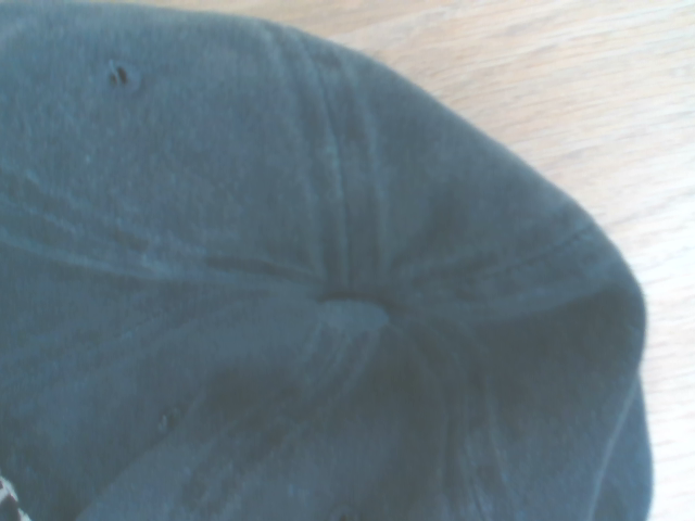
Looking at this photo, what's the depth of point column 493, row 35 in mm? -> 216mm.
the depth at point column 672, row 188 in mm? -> 223mm.
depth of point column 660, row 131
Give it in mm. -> 222mm.
